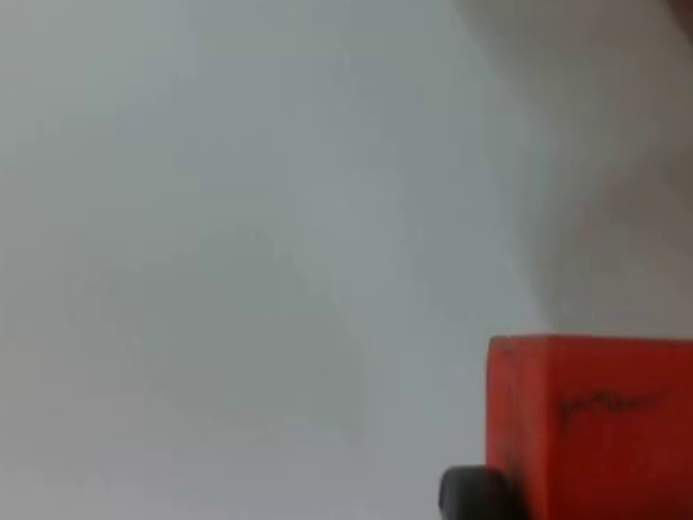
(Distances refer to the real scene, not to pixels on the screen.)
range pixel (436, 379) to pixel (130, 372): 3.2 inches
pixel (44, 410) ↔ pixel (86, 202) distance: 2.3 inches
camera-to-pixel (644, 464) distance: 3.9 inches
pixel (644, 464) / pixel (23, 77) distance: 9.9 inches
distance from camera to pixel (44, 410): 11.2 inches
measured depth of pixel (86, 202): 11.8 inches
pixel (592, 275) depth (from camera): 11.7 inches
